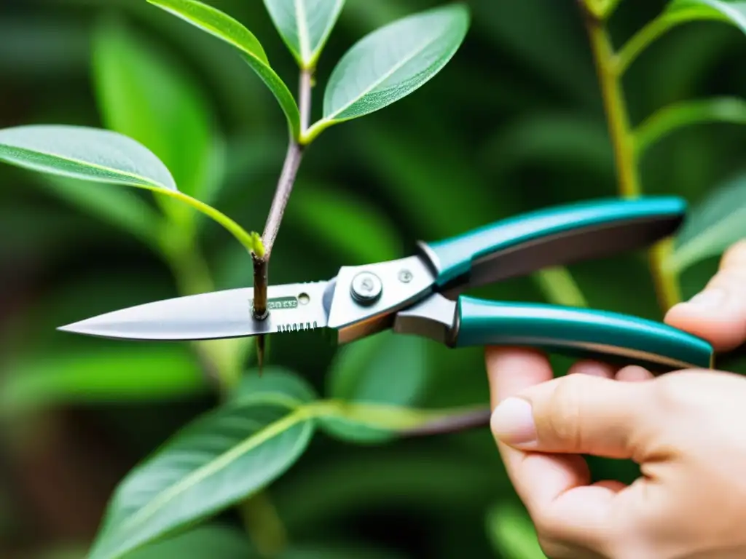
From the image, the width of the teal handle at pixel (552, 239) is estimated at 18 mm.
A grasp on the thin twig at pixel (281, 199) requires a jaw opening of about 4 mm.
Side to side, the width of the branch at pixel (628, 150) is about 8 mm.
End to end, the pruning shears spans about 195 mm.
